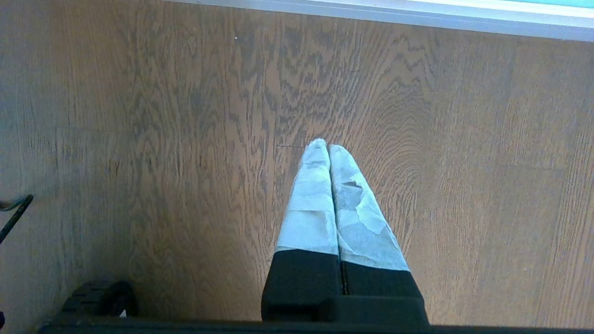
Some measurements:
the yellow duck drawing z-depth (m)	Yellow duck drawing not visible.
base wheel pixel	[100, 297]
